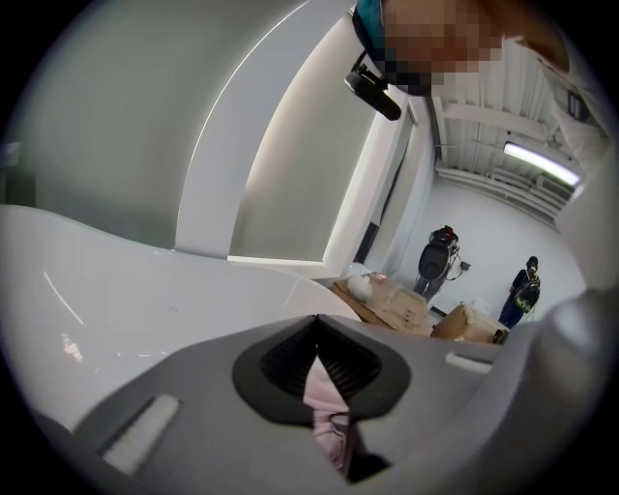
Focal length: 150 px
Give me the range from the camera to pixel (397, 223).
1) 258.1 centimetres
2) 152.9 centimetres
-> 2
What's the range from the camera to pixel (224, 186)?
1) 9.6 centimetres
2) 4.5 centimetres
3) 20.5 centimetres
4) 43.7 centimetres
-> 4
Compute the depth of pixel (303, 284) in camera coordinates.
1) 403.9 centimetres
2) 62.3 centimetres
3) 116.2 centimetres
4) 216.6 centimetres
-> 2
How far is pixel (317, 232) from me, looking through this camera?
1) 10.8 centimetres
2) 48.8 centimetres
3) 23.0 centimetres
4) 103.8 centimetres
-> 4
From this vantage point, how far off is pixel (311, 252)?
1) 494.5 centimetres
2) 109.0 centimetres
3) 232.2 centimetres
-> 2
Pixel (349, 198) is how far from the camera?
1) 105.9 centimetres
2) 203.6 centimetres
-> 1
